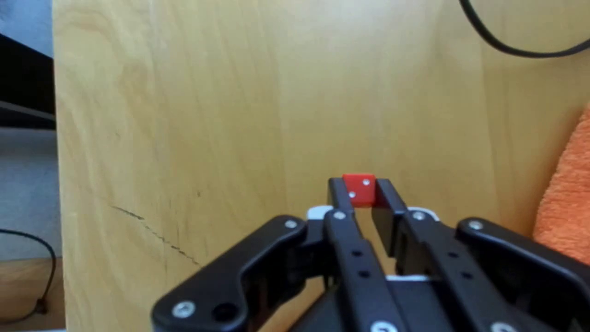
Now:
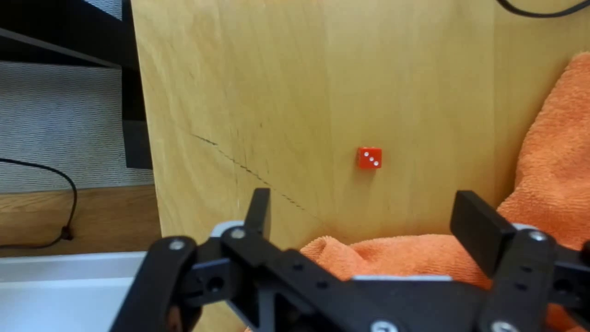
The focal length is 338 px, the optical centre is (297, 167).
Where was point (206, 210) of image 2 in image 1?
[126, 305]
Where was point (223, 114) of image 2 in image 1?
[152, 180]
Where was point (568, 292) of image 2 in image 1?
on the gripper
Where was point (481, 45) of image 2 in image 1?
[469, 94]
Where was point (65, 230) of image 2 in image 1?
[40, 303]
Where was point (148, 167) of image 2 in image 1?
hidden
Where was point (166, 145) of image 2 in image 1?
[81, 220]
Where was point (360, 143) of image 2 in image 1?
hidden
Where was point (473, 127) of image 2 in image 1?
[469, 194]
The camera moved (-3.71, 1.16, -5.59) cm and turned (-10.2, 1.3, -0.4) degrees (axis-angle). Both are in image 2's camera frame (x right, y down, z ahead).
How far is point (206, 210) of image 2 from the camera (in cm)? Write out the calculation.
In image 1: (126, 305)
Lens distortion: small
Corrected for the turn = (126, 305) rotated by (10.2, -1.3, 0.4) degrees = (125, 239)
Shift in x = 125 − 206 = -81 px
Pixels from centre = 125 − 297 = -172 px
Depth = (focal length × move right − pixels from centre × move ahead) ÷ shift = (338 × (-3.71) − (-172) × (-5.59)) ÷ (-81) = (-1253.98 − 961.48) ÷ (-81) = -2215.46 ÷ (-81) = 27.4 cm
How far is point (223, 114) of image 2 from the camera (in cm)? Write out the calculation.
In image 1: (152, 180)
Lens distortion: small
Corrected for the turn = (152, 180) rotated by (10.2, -1.3, 0.4) degrees = (142, 118)
Shift in x = 142 − 223 = -81 px
Pixels from centre = 142 − 297 = -155 px
Depth = (focal length × move right − pixels from centre × move ahead) ÷ shift = (338 × (-3.71) − (-155) × (-5.59)) ÷ (-81) = (-1253.98 − 866.45) ÷ (-81) = -2120.43 ÷ (-81) = 26.2 cm
